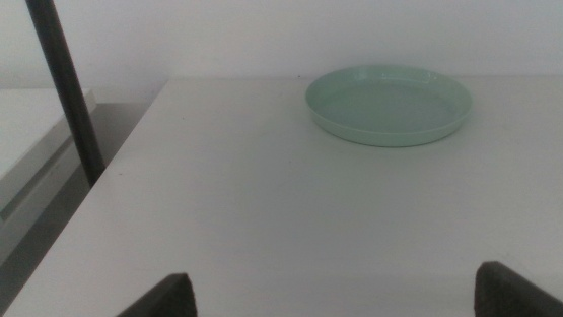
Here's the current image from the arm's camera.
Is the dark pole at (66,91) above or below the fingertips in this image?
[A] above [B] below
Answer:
[A] above
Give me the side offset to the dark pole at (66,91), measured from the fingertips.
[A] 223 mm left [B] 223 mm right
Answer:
[A] 223 mm left
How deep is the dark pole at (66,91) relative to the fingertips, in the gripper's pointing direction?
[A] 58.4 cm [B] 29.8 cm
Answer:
[B] 29.8 cm
